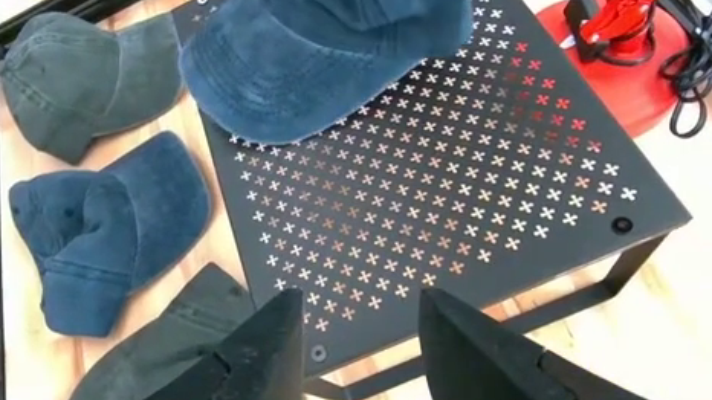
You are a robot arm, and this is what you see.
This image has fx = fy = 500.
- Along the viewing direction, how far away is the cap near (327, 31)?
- Looks like 30.2 cm.
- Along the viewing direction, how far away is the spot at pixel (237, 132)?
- Looks like 32.8 cm.
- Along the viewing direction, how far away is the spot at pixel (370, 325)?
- Looks like 26.9 cm.
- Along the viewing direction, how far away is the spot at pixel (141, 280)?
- Looks like 47.5 cm.
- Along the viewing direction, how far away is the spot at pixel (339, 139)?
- Looks like 32.4 cm.
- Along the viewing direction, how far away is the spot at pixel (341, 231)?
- Looks like 29.6 cm.
